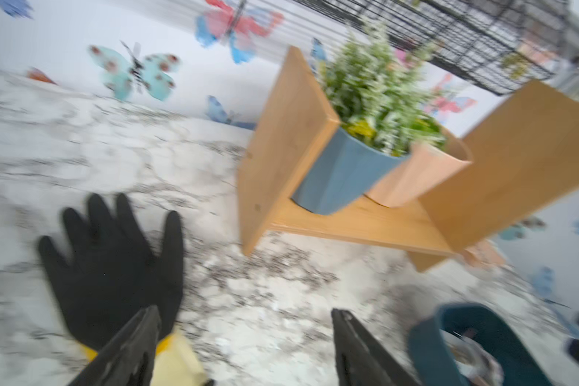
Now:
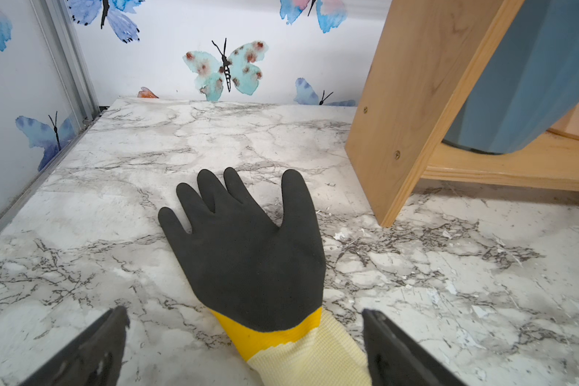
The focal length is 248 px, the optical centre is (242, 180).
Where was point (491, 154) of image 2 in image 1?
[317, 214]
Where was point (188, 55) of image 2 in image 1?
[93, 48]
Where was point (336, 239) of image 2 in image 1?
[204, 266]
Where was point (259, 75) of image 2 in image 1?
[171, 84]
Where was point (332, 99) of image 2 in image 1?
[238, 119]
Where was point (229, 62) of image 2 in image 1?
[140, 66]
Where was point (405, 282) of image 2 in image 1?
[246, 302]
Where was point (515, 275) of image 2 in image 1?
[317, 294]
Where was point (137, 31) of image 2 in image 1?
[28, 7]
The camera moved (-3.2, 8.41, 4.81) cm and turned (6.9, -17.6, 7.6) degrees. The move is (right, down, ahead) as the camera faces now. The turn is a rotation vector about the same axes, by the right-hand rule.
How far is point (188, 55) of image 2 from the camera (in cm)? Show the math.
Match in image 1: (93, 48)
Lens distortion: small, but non-square pixels can throw off triangulation
Estimated depth ≈ 44.2 cm
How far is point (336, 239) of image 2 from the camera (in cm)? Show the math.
Match in image 1: (204, 266)
Lens distortion: small, but non-square pixels can throw off triangulation
Estimated depth ≈ 25.5 cm
